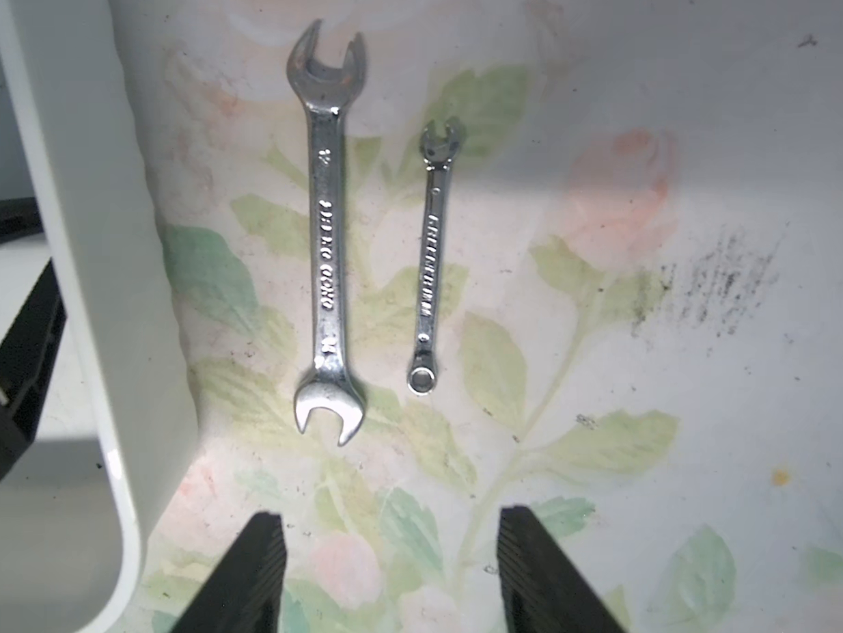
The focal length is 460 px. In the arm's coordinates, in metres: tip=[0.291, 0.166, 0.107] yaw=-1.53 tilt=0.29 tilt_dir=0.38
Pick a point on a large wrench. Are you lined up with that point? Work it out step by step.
Large wrench: pixel (327, 237)
Where the gripper would land: (401, 346)
Offset right in the picture ≈ -0.029 m
Offset up in the picture ≈ 0.042 m
Picture right, in the arm's axes = (cos(yaw), sin(yaw)) = (cos(-1.53), sin(-1.53)) = (0.041, -0.999)
Picture up, in the arm's axes = (-sin(yaw), cos(yaw)) = (0.999, 0.041)
Move = offset right × picture right + offset up × picture up = -0.029 × (0.041, -0.999) + 0.042 × (0.999, 0.041) = (0.041, 0.031) m
New position = tip + move = (0.291, 0.166) + (0.041, 0.031) = (0.332, 0.197) m
Distance to move = √(0.041² + 0.031²) = 0.051 m
Lined up (within 0.02 m)? 0.051 ≥ 0.02, so no
